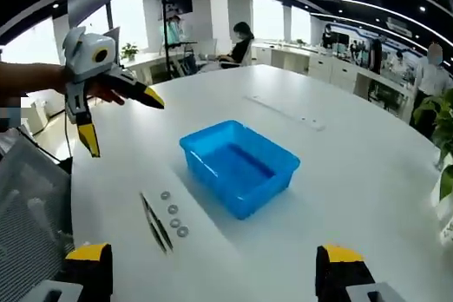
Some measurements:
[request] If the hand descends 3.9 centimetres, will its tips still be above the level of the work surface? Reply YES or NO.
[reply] YES
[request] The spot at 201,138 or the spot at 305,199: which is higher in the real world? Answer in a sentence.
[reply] The one that's higher is the spot at 201,138.
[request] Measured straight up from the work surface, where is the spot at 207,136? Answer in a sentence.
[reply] Relative to the work surface, the height of the spot at 207,136 is 4.0 centimetres.
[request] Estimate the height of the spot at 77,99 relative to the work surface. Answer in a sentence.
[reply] The spot at 77,99 is 16.7 centimetres above the work surface.
